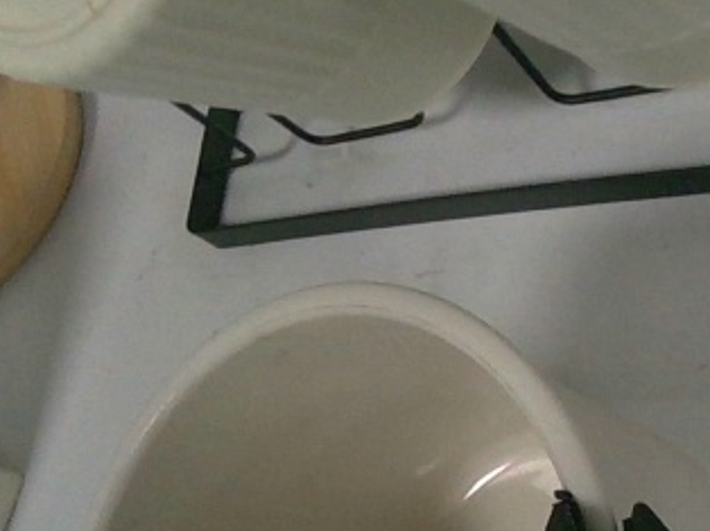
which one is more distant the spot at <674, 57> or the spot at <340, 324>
spot at <674, 57>
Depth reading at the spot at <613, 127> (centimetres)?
25.2
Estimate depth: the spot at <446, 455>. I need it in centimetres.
17.7
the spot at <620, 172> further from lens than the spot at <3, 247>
Nope.
